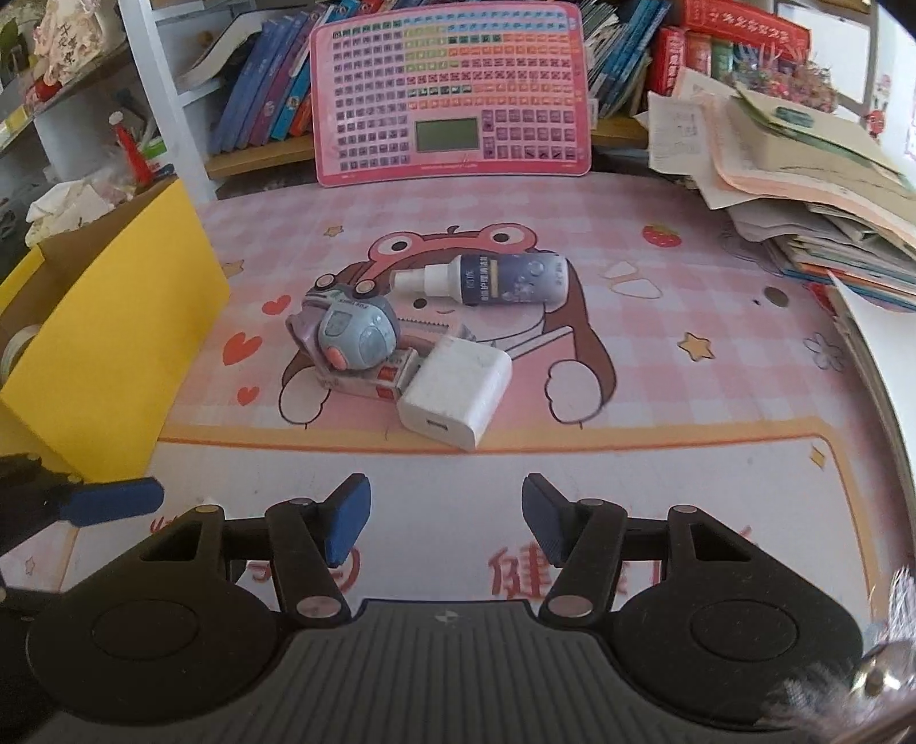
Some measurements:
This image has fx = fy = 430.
toward the pink toy keyboard at x=453, y=92, the camera-relative depth direction for the dark-labelled spray bottle: farther
Since the blue-grey toy won't move, the dark-labelled spray bottle must go to the left in the image to meet it.
The pink toy keyboard at x=453, y=92 is the target; the vertical direction the dark-labelled spray bottle needs to travel in the image is up.
Relative to the dark-labelled spray bottle at x=498, y=281, the large white charger at x=455, y=392 is, in the camera's directions, 2.9 centimetres to the left, 6.9 centimetres down and 5.4 centimetres back.
